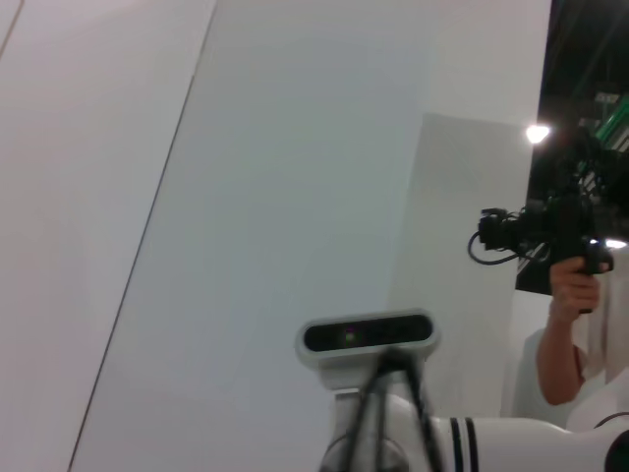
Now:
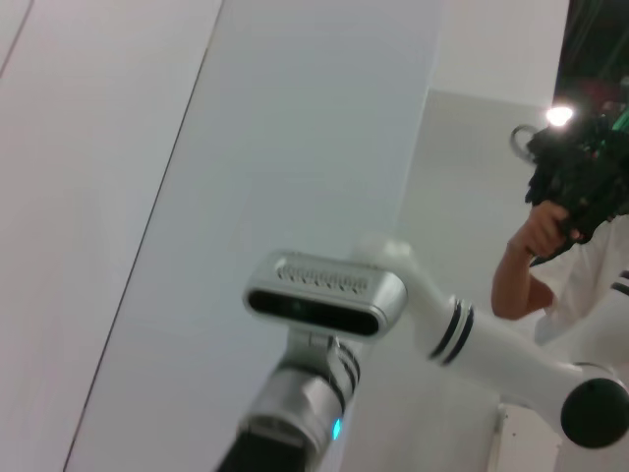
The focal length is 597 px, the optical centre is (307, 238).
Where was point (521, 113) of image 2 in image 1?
[507, 132]
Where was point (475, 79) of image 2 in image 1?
[459, 100]
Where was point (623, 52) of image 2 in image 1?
[596, 69]
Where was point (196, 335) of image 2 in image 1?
[190, 383]
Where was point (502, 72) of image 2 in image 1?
[486, 92]
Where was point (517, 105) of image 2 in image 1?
[503, 125]
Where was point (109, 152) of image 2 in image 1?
[92, 191]
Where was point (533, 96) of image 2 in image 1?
[517, 115]
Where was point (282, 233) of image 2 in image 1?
[279, 269]
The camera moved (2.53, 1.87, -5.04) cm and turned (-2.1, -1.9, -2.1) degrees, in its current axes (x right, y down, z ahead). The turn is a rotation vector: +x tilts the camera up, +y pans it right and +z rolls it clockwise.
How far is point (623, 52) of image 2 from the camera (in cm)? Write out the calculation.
Match in image 1: (596, 69)
Lens distortion: small
Without the rotation = (596, 69) rotated by (2.1, 1.9, 2.1) degrees = (631, 53)
Shift in x = 631 - 623 = 8 px, too small to triangulate
Depth by eye ≈ 395.1 cm
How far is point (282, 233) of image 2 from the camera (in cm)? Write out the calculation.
Match in image 1: (279, 269)
Lens distortion: small
Without the rotation = (279, 269) rotated by (2.1, 1.9, 2.1) degrees = (298, 246)
Shift in x = 298 - 282 = 16 px
Pixels from centre = 298 - 307 = -9 px
Depth = (focal length · move right - pixels from centre · move ahead) / shift = (597 · 2.53 - (-9) · (-5.04)) / 16 = (1510.41 - 45.36) / 16 = 1465.05 / 16 = 91.6 cm
